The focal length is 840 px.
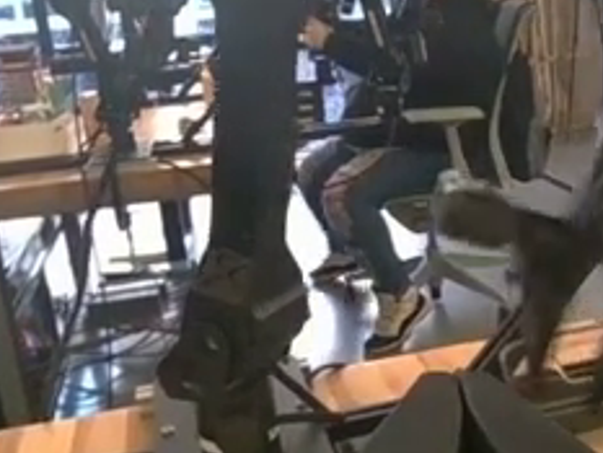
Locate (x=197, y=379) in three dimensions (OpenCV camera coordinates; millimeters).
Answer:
(-68, 104, 575)

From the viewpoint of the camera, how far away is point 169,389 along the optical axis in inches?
23.28

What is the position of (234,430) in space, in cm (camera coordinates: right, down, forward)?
(-4.5, 14.2, 58.7)

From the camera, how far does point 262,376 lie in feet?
1.91

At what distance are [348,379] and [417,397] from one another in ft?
2.13

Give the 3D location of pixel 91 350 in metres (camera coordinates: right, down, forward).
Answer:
(-0.605, 0.365, 2.521)

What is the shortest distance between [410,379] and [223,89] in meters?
0.33

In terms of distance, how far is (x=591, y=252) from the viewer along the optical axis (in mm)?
372

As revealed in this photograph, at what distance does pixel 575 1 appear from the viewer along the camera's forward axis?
14.549 ft

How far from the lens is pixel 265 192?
532 mm

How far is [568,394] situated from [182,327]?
298mm

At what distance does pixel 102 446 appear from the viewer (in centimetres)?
69.3

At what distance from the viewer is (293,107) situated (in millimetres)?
518

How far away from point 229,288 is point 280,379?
0.375ft

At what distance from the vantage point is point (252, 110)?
0.51 metres

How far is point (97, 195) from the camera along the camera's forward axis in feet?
6.08

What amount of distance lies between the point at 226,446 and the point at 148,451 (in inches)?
3.59
